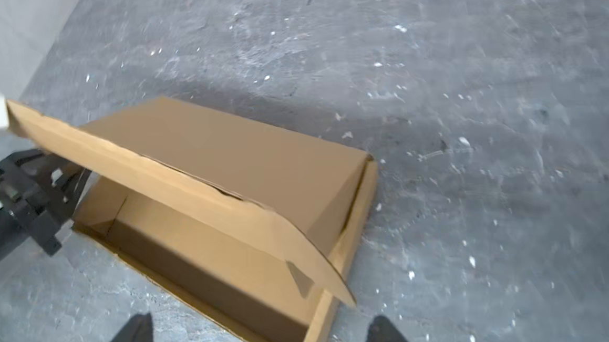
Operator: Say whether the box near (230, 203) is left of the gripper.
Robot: Yes.
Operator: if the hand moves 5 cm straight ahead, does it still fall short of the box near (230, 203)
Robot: Yes.
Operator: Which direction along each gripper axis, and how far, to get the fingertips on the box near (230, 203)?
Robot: Left 1.4 cm, down 3.1 cm and forward 9.1 cm.
